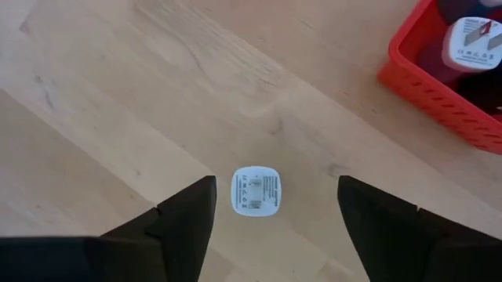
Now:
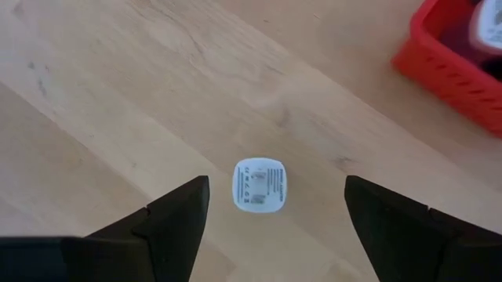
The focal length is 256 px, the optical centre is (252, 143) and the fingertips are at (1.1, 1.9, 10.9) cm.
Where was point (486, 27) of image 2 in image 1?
[457, 47]
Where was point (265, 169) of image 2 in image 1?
[261, 177]
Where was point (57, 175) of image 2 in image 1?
[61, 182]
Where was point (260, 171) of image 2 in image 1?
[257, 178]
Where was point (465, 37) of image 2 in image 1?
[441, 54]
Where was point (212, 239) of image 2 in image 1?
[212, 241]
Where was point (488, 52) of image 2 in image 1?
[459, 70]
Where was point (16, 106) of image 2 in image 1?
[22, 117]
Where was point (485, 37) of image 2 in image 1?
[456, 56]
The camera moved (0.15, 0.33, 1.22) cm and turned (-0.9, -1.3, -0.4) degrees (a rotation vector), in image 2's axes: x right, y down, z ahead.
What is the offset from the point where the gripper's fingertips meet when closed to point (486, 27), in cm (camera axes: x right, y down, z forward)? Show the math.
Same point in image 1: (457, 47)
Lens distortion: small
Without the rotation = (457, 47) rotated by (0.9, 1.3, 0.4) degrees = (469, 42)
Disparity in x = 469 - 486 = -17 px
Pixels from centre = 469 - 252 = 217 px
Depth = (focal length × move right - pixels from centre × move ahead) / disparity = (256 × 0.15 - 217 × 1.22) / (-17) = (38.4 - 264.74) / (-17) = -226.34 / (-17) = 13.3 cm
Right of the camera ≈ 12.3 cm
Down from the camera ≈ -6.2 cm
From the fingertips = (right, down, depth) - fingertips = (12.3, -6.2, 13.3) - (1.1, 1.9, 10.9) = (11.2, -8.1, 2.4) cm
Between the fingers? no
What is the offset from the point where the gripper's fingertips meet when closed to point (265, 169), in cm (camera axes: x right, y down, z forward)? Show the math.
Same point in image 1: (261, 177)
Lens distortion: small
Without the rotation = (261, 177) rotated by (0.9, 1.3, 0.4) degrees = (267, 173)
Disparity in y = 173 - 169 = 4 px, too small to triangulate
Depth ≈ 13.1 cm
Right of the camera = (x - centre x) × depth / focal length = (265 - 252) × 13.1 / 256 = 0.7 cm
Down from the camera = (y - centre y) × depth / focal length = (169 - 143) × 13.1 / 256 = 1.3 cm
From the fingertips = (right, down, depth) - fingertips = (0.7, 1.3, 13.1) - (1.1, 1.9, 10.9) = (-0.4, -0.6, 2.2) cm
Between the fingers? no
